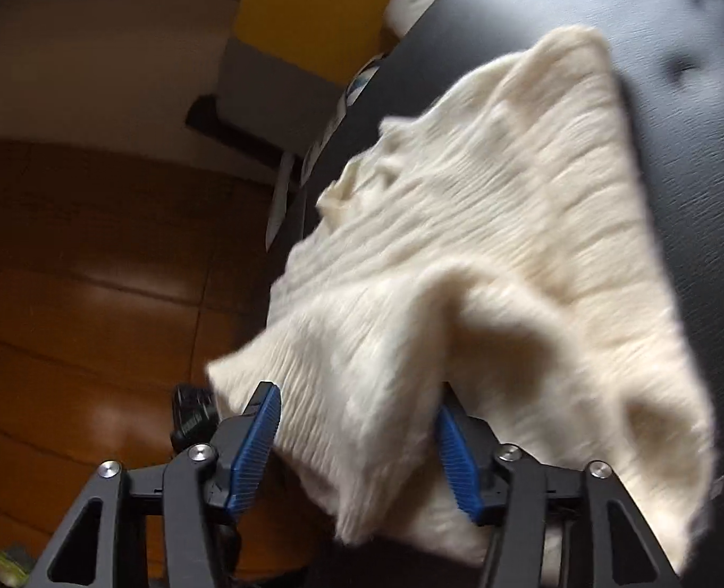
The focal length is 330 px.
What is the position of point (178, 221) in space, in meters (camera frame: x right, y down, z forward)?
(-0.832, -0.333, 1.321)

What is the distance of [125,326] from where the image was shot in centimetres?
105.1

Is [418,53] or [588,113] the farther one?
[418,53]

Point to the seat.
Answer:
(713,141)

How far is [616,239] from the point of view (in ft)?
0.297

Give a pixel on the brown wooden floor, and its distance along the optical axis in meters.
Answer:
[76,274], 0.988 meters

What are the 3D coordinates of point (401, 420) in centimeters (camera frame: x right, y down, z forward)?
(1.3, 4.1, 10.2)

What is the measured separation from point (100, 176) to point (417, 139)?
1.682 meters

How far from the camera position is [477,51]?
17.6cm

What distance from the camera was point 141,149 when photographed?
1262mm

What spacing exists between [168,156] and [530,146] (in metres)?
1.727

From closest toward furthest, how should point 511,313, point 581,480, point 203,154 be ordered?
1. point 581,480
2. point 511,313
3. point 203,154

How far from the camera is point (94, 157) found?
1159 millimetres

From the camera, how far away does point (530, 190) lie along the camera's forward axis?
0.409 ft

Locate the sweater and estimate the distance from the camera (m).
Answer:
(484, 248), 0.137 m

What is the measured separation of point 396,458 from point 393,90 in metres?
0.331

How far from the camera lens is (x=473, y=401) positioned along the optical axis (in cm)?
10.9

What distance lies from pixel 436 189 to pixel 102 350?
1.325m

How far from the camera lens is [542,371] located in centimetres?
8.9

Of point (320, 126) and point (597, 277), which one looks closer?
point (597, 277)
